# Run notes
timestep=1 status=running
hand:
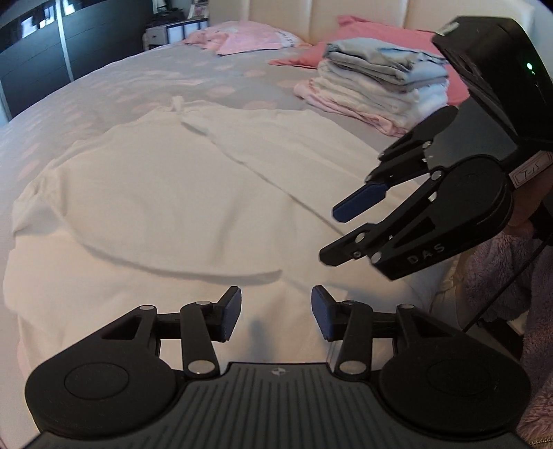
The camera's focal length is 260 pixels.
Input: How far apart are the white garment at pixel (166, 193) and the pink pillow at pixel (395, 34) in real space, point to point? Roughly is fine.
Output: Approximately 0.78 m
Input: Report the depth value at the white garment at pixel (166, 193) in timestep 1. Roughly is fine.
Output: Approximately 0.28 m
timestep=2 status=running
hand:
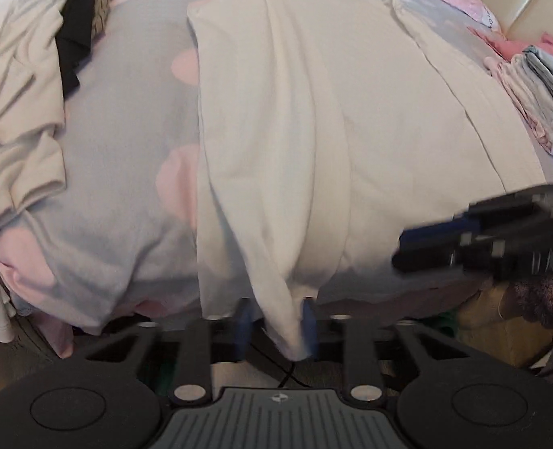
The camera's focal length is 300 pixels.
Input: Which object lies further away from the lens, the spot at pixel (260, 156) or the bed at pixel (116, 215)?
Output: The spot at pixel (260, 156)
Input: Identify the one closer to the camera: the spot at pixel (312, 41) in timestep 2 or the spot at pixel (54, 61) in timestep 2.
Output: The spot at pixel (54, 61) in timestep 2
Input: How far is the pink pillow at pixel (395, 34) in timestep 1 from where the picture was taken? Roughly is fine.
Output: Approximately 0.55 m
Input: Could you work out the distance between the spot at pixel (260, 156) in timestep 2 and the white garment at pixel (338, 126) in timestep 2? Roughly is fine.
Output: Approximately 0.08 m
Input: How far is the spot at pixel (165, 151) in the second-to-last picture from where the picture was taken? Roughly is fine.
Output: Approximately 0.34 m
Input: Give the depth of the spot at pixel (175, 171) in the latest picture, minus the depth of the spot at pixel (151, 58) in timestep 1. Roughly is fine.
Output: -0.64 m
